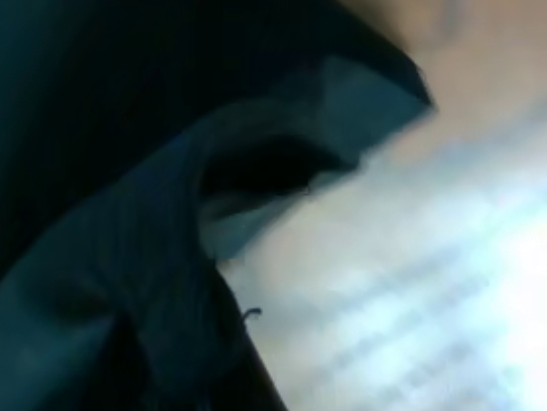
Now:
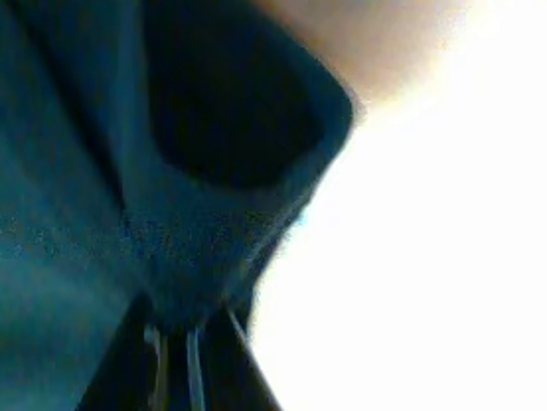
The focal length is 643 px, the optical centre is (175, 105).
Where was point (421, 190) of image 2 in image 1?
[462, 152]
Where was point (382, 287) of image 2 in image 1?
[438, 211]
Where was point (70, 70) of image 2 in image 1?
[270, 78]
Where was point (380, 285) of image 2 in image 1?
[437, 210]
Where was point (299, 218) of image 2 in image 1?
[392, 168]
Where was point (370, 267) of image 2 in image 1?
[432, 198]
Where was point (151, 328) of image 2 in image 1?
on the gripper
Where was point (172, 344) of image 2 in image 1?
on the gripper
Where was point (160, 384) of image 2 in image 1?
on the gripper
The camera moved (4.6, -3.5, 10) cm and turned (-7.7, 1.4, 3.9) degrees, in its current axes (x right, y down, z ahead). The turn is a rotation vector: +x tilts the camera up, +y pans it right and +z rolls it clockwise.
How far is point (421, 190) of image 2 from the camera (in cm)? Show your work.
Same point in image 1: (462, 152)
Lens distortion: small
With the camera's turn undone = (462, 152) rotated by (7.7, -1.4, -3.9) degrees = (443, 47)
Disparity in y = 47 - 190 = -143 px
Pixels from centre = 47 - 105 = -58 px
Depth = (focal length · move down - pixels from centre · move ahead) / disparity = (643 · (-3.5) - (-58) · 10) / (-143) = (-2250.5 - (-580)) / (-143) = -1670.5 / (-143) = 11.7 cm
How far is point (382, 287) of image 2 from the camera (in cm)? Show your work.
Same point in image 1: (438, 211)
Lens distortion: small
With the camera's turn undone = (438, 211) rotated by (7.7, -1.4, -3.9) degrees = (421, 106)
Disparity in y = 106 - 287 = -181 px
Pixels from centre = 106 - 105 = 1 px
Depth = (focal length · move down - pixels from centre · move ahead) / disparity = (643 · (-3.5) - 1 · 10) / (-181) = (-2250.5 - 10) / (-181) = -2260.5 / (-181) = 12.5 cm
